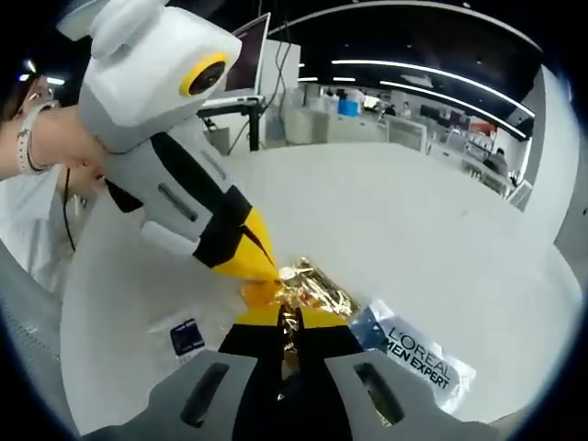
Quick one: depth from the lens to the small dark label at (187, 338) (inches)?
3.8 inches

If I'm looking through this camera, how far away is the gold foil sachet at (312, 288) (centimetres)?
14.0 centimetres

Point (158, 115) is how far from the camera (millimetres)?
61 millimetres

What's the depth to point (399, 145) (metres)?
0.761 metres

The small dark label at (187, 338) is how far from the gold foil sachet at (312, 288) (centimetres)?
9.7 centimetres

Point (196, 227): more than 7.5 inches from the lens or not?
no

